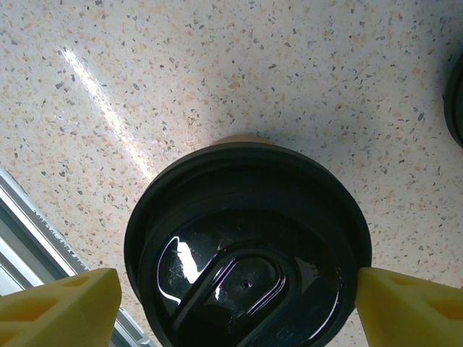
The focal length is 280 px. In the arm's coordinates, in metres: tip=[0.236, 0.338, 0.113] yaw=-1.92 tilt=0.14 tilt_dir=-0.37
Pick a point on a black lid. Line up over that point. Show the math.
Black lid: pixel (245, 246)
Going straight down, the gripper lands at: (236, 281)
Gap right in the picture: about 0.002 m
Gap up in the picture: about 0.016 m
Picture right, in the arm's axes = (cos(yaw), sin(yaw)) = (cos(-1.92), sin(-1.92)) = (-0.342, -0.940)
Picture up, in the arm's axes = (-sin(yaw), cos(yaw)) = (0.940, -0.342)
Move = gap right * picture right + gap up * picture up = 0.002 * (-0.342, -0.940) + 0.016 * (0.940, -0.342) = (0.014, -0.007) m
Target = tip + move = (0.236, 0.338) + (0.014, -0.007) = (0.250, 0.331) m
Distance to move = sqrt(0.014^2 + (-0.007)^2) = 0.016 m
Lined up already (within 0.02 m)? 0.016 < 0.02, so yes
